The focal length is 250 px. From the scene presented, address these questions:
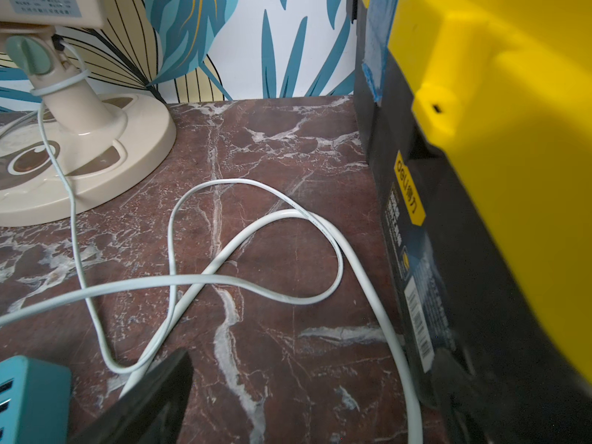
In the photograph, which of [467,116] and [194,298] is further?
[194,298]

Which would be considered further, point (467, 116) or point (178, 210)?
point (178, 210)

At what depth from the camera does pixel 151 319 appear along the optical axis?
0.613 ft

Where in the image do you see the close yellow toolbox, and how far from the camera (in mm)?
[558,192], 48 mm

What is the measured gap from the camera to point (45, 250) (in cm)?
23.3

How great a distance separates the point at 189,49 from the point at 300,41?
0.162m

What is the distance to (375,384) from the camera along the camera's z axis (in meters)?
0.149

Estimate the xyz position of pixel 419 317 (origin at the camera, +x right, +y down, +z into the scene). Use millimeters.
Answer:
(62, 44, 122)

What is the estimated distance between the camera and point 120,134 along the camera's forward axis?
0.296m

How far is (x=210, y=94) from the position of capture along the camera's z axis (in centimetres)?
41.5

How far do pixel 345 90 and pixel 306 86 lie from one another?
0.207 feet

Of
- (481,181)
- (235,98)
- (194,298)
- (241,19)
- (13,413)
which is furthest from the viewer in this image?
(235,98)

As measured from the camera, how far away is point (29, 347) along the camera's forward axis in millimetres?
182

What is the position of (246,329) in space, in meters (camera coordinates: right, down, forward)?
(-0.033, 0.069, 0.176)

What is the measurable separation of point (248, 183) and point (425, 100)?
0.666 feet

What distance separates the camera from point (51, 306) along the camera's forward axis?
19.7 cm

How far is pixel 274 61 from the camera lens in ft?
1.244

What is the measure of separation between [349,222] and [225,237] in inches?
4.41
